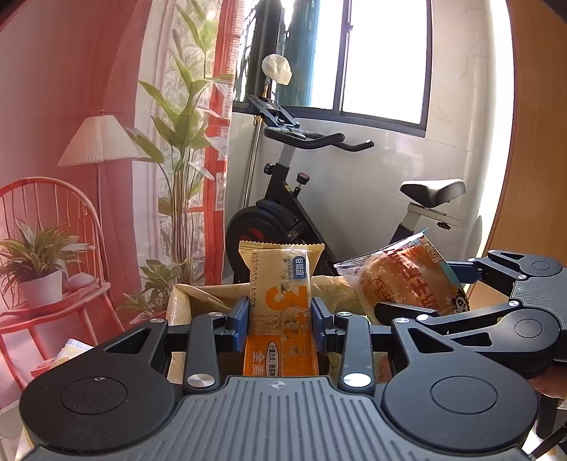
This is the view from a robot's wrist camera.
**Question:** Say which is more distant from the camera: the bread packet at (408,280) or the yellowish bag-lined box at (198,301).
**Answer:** yellowish bag-lined box

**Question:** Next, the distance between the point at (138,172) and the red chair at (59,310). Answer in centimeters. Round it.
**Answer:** 45

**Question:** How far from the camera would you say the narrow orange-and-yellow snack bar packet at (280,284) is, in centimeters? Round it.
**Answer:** 14

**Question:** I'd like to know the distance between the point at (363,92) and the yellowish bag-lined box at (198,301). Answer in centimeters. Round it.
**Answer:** 134

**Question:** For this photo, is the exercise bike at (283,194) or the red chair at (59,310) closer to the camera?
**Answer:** red chair

